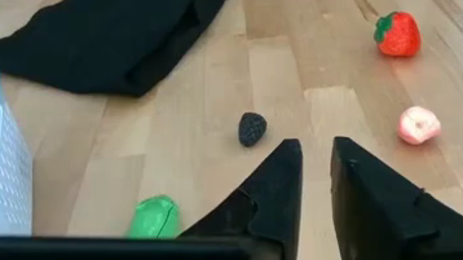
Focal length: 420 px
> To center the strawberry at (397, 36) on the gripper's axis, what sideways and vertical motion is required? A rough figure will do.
Right by 10 centimetres and down by 4 centimetres
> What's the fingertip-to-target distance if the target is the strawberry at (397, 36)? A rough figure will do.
33 centimetres
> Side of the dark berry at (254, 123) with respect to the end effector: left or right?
Left
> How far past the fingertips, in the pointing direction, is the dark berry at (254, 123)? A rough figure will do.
21 centimetres
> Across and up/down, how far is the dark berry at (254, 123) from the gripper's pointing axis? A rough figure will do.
Left by 3 centimetres and down by 9 centimetres
